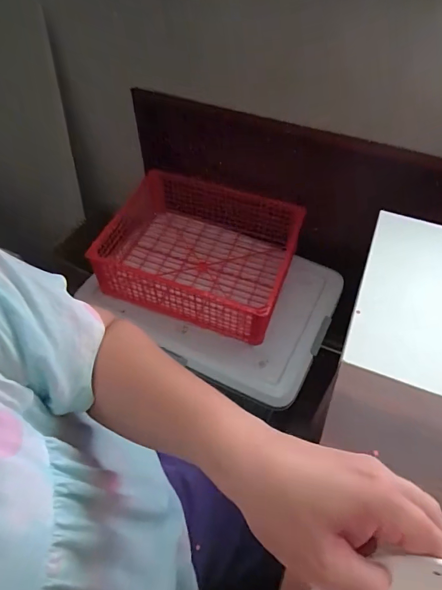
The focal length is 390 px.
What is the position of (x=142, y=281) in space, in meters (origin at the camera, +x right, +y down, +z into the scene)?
(-0.188, -0.032, 0.927)

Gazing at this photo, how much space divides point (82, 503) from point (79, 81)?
0.919m

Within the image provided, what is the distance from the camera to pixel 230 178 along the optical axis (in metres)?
0.977

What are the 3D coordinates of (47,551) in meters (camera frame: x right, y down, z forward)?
(-0.101, 0.149, 0.227)

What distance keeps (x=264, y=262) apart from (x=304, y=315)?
179mm

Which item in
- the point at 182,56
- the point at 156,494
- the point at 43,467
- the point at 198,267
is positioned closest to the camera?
the point at 43,467

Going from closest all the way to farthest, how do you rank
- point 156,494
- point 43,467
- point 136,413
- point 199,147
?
point 43,467, point 136,413, point 156,494, point 199,147

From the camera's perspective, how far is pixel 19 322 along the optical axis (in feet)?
0.815

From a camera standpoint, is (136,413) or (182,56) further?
(182,56)

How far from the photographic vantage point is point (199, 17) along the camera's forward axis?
23.79 inches

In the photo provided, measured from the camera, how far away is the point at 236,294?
39.94 inches

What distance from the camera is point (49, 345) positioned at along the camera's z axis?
272 mm

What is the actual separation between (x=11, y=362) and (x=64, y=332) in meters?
0.048

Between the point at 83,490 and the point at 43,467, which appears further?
the point at 83,490

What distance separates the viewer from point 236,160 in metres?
0.915

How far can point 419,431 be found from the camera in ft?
1.284

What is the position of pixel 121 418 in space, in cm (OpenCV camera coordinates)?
(-8.1, 10.0, 31.5)

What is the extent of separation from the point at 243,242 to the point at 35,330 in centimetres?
86.1

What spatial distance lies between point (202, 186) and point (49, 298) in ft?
2.607

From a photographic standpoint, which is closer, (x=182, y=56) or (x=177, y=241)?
(x=182, y=56)

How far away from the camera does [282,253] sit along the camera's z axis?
41.24 inches

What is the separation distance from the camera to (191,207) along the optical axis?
3.586 feet

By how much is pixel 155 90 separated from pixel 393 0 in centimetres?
47.0
